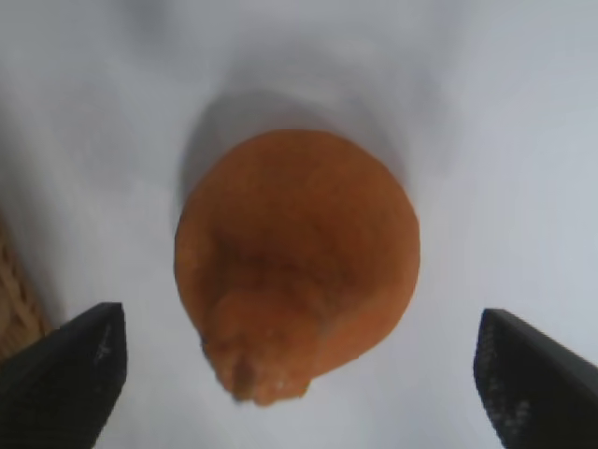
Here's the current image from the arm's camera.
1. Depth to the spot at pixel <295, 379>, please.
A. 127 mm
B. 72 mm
A.
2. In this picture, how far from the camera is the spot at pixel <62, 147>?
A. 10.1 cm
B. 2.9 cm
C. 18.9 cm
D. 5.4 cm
C.
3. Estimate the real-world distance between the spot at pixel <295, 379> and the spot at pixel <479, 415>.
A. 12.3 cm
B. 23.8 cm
A.
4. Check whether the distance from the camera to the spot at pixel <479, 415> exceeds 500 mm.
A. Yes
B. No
B.
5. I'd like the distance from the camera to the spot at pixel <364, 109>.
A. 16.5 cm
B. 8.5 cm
A.
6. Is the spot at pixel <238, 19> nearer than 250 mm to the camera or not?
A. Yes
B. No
A.
